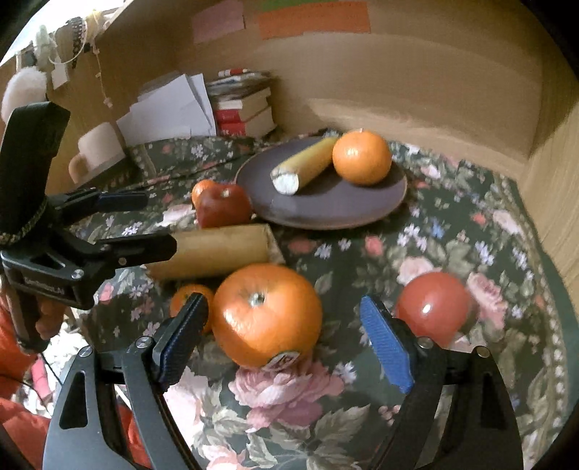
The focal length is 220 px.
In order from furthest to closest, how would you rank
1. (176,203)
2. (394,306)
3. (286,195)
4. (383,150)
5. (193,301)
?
(176,203) > (286,195) > (383,150) > (394,306) > (193,301)

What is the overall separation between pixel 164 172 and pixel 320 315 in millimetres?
363

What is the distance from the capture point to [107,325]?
5.66 inches

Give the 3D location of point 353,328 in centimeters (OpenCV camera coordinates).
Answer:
(4.5, 5.7, 13.2)

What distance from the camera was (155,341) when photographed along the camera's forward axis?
69 mm

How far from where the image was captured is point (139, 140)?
1.230 ft

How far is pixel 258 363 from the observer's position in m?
0.10

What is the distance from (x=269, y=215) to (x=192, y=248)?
76 millimetres

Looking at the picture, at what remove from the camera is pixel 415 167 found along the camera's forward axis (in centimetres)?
28.5

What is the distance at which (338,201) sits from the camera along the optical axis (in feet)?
0.73

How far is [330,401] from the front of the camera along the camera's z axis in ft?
0.32

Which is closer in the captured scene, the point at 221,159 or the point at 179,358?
the point at 179,358

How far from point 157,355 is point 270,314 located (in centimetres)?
5.5

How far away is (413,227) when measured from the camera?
0.622ft

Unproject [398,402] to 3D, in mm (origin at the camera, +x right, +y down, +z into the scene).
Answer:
(64, 90, 87)

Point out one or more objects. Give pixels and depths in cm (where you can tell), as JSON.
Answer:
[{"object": "mug", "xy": [98, 148]}, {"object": "dark red tomato", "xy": [223, 210], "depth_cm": 17.1}, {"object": "orange", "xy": [362, 157], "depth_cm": 20.2}, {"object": "dark plate", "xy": [326, 210], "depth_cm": 21.3}]

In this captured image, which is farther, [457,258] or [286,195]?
[286,195]

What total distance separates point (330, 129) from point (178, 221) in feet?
0.96
